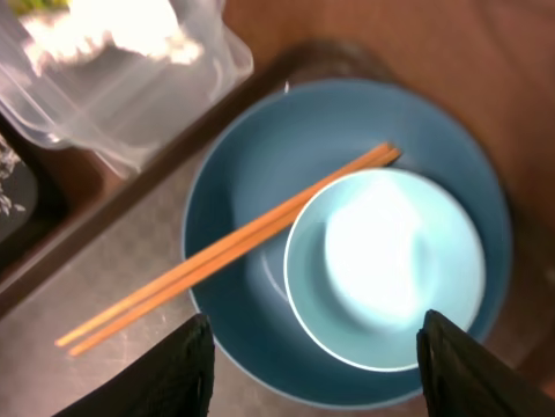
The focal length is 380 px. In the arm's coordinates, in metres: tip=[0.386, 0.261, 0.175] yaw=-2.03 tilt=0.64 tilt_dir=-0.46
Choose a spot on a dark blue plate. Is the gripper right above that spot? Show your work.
Dark blue plate: at (315, 126)
Where the gripper would land: (311, 311)
Gap right in the picture ≈ 0.002 m
Gap up in the picture ≈ 0.128 m
Picture right, in the arm's axes = (cos(yaw), sin(yaw)) = (cos(-2.03), sin(-2.03)) = (-0.443, -0.896)
Picture up, in the arm's axes = (-sin(yaw), cos(yaw)) = (0.896, -0.443)
Move = gap right * picture right + gap up * picture up = 0.002 * (-0.443, -0.896) + 0.128 * (0.896, -0.443) = (0.114, -0.058) m
Target = tip + move = (0.386, 0.261) + (0.114, -0.058) = (0.500, 0.203) m
Distance to move = sqrt(0.114^2 + (-0.058)^2) = 0.128 m
Lined up (within 0.02 m)? 0.128 >= 0.02, so no
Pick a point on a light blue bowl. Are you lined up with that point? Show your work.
Light blue bowl: at (384, 250)
Where the gripper would land: (311, 311)
Gap right in the picture ≈ 0.052 m
Gap up in the picture ≈ 0.041 m
Picture right, in the arm's axes = (cos(yaw), sin(yaw)) = (cos(-2.03), sin(-2.03)) = (-0.443, -0.896)
Picture up, in the arm's axes = (-sin(yaw), cos(yaw)) = (0.896, -0.443)
Move = gap right * picture right + gap up * picture up = 0.052 * (-0.443, -0.896) + 0.041 * (0.896, -0.443) = (0.014, -0.065) m
Target = tip + move = (0.386, 0.261) + (0.014, -0.065) = (0.400, 0.196) m
Distance to move = sqrt(0.014^2 + (-0.065)^2) = 0.066 m
Lined up (within 0.02 m)? 0.066 >= 0.02, so no
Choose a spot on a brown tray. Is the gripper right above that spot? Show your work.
Brown tray: at (540, 331)
Where the gripper would land: (311, 311)
Gap right in the picture ≈ 0.165 m
Gap up in the picture ≈ -0.015 m
Picture right, in the arm's axes = (cos(yaw), sin(yaw)) = (cos(-2.03), sin(-2.03)) = (-0.443, -0.896)
Picture up, in the arm's axes = (-sin(yaw), cos(yaw)) = (0.896, -0.443)
Move = gap right * picture right + gap up * picture up = 0.165 * (-0.443, -0.896) + (-0.015) * (0.896, -0.443) = (-0.087, -0.141) m
Target = tip + move = (0.386, 0.261) + (-0.087, -0.141) = (0.299, 0.120) m
Distance to move = sqrt((-0.087)^2 + (-0.141)^2) = 0.166 m
Lined up (within 0.02 m)? 0.166 >= 0.02, so no
